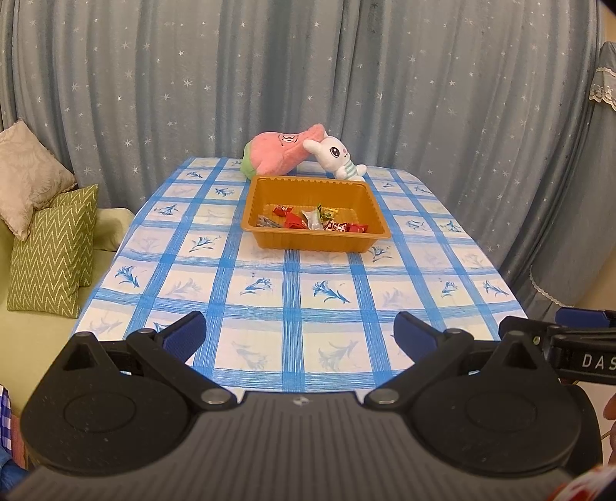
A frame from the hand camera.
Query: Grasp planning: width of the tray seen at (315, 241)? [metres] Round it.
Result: 0.27 metres
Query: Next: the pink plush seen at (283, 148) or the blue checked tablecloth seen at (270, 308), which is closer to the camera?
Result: the blue checked tablecloth
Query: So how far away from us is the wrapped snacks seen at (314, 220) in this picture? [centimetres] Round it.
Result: 59 centimetres
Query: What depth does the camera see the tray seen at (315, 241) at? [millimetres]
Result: 521 millimetres
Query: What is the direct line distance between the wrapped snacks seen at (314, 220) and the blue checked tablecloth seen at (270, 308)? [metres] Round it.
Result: 0.23 metres
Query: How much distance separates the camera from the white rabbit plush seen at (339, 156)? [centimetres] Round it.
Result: 71 centimetres
